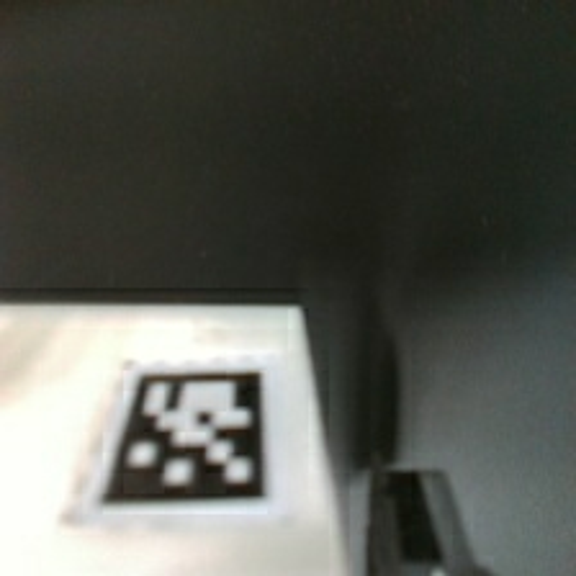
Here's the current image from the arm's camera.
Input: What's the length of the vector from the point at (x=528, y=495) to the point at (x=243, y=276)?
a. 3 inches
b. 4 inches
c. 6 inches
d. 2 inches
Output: a
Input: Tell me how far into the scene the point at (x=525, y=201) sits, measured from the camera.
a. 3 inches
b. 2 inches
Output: a
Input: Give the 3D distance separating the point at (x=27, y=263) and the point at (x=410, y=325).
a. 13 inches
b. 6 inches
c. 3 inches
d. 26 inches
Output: c
